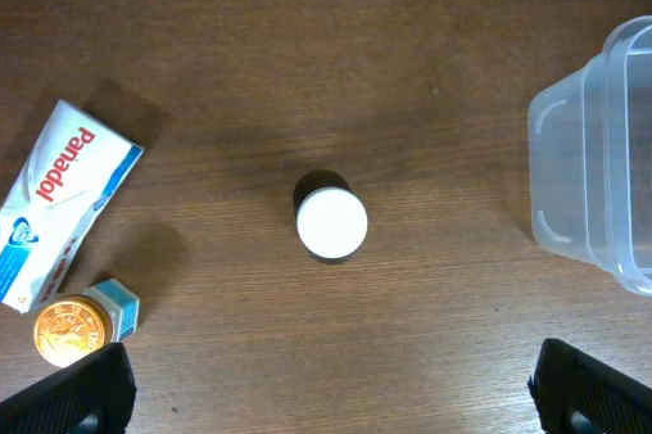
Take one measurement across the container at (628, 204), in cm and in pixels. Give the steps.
True size ~ 13.0 cm
Edges: (637, 18), (637, 292)
Size in the image = 292 - 18 = 274 px
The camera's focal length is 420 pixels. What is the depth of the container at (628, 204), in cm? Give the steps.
Depth = focal length * true size / size in the image = 420 * 13.0 / 274 = 19.9 cm
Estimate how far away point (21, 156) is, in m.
0.274
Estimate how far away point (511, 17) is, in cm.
29.2
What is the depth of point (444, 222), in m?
0.292
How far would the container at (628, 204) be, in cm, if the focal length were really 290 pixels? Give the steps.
Depth = focal length * true size / size in the image = 290 * 13.0 / 274 = 13.8 cm
